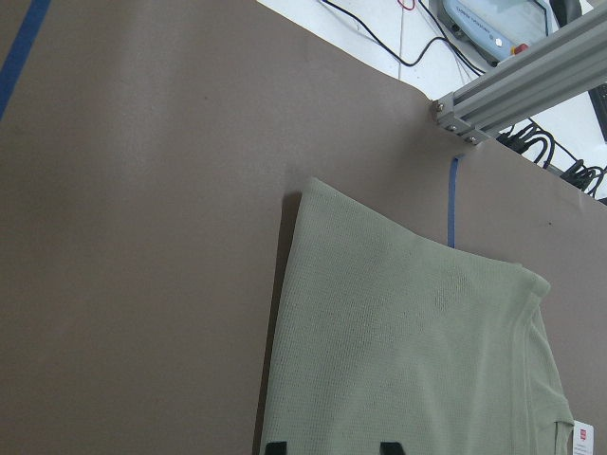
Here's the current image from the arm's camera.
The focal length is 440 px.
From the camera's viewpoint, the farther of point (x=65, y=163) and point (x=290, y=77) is point (x=290, y=77).
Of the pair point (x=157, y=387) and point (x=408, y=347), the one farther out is point (x=408, y=347).
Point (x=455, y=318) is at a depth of 17.0 inches.
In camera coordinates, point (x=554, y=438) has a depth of 18.4 inches.
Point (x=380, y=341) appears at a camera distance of 14.8 inches.
